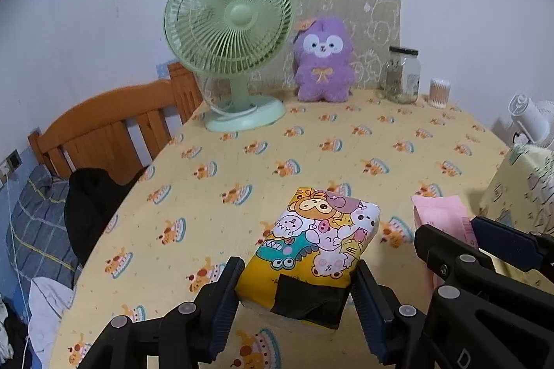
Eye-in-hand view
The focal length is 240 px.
For the yellow cartoon-print tissue pack versus the purple plush toy, the bigger one in real life is the purple plush toy.
The yellow cartoon-print tissue pack is the target; the vertical direction the green desk fan needs to travel in the image is down.
Pushing the yellow cartoon-print tissue pack to the purple plush toy moves it, in depth from the camera, farther
Carrying the green desk fan to the small cup means a horizontal move to the right in the frame.
In the camera's frame, moving the purple plush toy near (323, 48) to where the small cup near (439, 88) is takes 291 mm right, 63 mm down and 14 mm forward.
